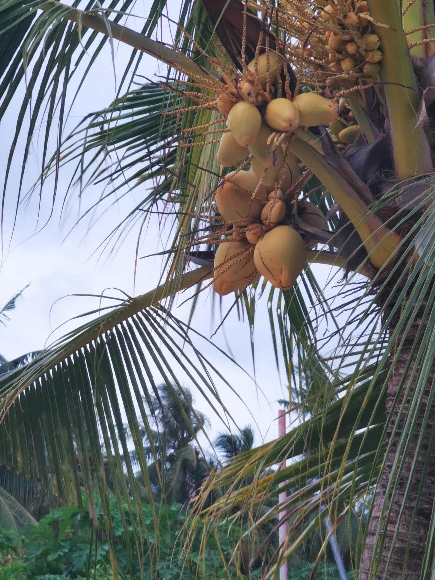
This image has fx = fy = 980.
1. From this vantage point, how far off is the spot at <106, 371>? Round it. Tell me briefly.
4.1m.
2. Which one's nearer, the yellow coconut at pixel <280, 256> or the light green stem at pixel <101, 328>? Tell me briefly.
Closer: the yellow coconut
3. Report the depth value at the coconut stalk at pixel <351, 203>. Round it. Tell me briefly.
I'd say 3.1m.
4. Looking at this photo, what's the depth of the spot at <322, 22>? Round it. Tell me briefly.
The camera is 3.1m from the spot at <322, 22>.
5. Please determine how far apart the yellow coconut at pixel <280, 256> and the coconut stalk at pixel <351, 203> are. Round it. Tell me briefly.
Around 0.3m.
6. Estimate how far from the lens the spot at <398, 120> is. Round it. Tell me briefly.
Somewhere near 3.1m.
